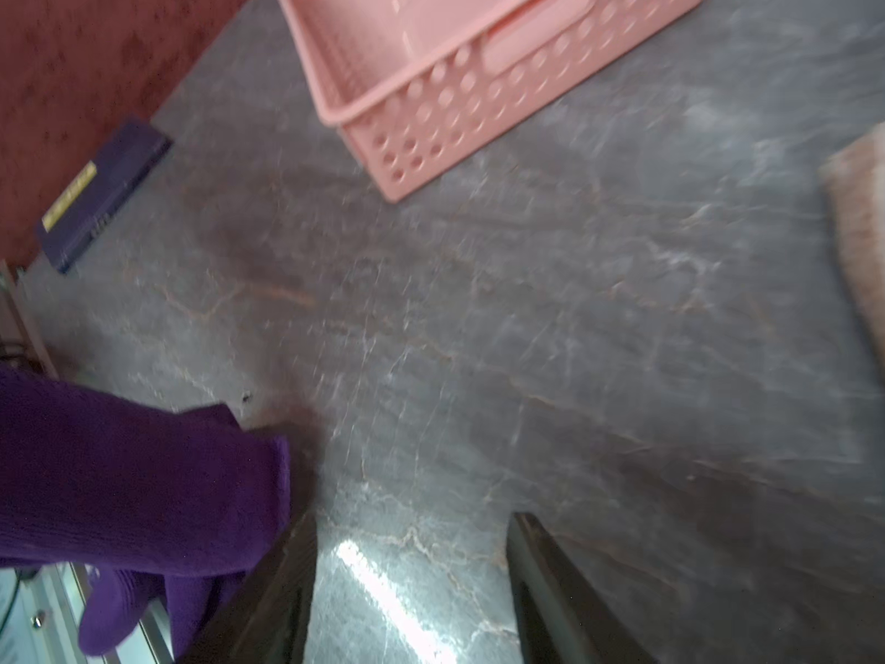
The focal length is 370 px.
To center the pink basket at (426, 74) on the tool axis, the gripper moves 0.4 inches to the right and 4.4 inches up.
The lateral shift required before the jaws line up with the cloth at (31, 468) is 5.2 inches to the left.
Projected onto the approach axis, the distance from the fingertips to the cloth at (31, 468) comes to 1.3 inches.
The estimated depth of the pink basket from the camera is 8.3 inches.
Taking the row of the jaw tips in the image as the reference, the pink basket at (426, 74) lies above it.
